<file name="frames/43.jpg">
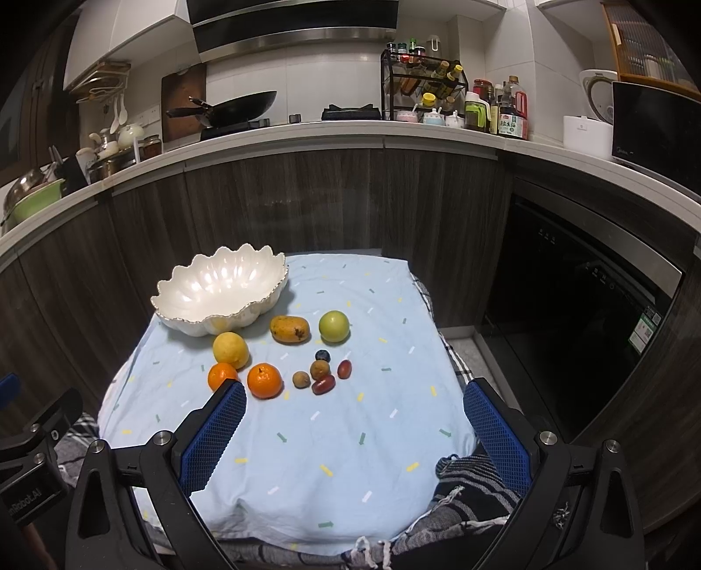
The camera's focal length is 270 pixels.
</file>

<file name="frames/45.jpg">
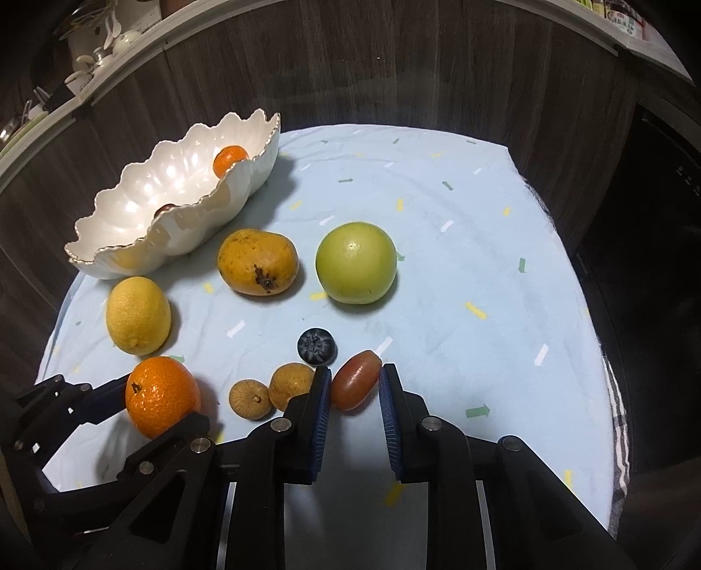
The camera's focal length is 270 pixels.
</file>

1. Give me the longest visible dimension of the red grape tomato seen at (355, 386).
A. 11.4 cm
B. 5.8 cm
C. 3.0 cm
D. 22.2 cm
C
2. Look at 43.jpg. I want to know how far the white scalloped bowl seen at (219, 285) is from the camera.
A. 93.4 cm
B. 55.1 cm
B
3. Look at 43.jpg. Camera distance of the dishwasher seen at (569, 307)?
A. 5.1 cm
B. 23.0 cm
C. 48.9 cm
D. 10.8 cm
C
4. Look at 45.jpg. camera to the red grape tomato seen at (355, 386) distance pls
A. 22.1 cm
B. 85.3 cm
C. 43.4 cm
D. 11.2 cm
D
